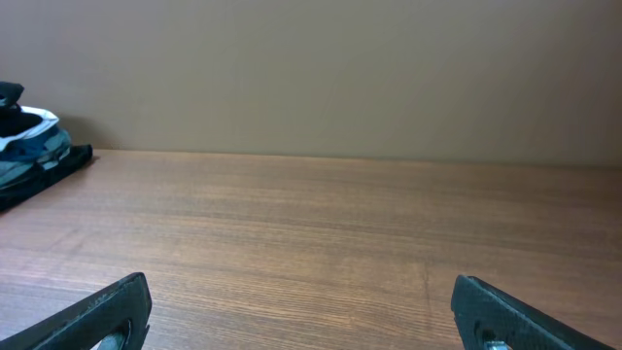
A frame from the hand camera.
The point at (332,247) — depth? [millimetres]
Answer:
about 400 mm
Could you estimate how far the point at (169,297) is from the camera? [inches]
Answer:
about 13.3 in
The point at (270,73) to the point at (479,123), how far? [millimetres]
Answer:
about 392 mm
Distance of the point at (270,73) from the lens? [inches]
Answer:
about 23.0 in
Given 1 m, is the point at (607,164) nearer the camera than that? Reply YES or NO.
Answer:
YES
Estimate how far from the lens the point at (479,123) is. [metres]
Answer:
about 0.566 m
